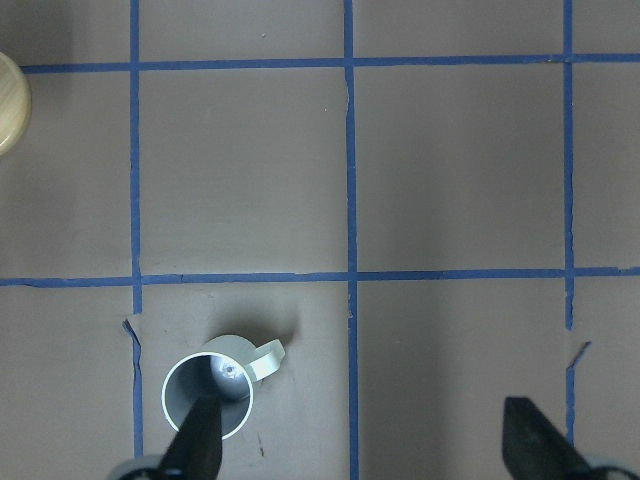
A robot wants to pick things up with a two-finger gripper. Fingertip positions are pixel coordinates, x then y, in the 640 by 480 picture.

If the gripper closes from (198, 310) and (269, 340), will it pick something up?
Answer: No

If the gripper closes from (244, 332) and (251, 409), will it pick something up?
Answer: No

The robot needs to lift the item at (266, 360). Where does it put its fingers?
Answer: [[232, 394], [261, 341]]

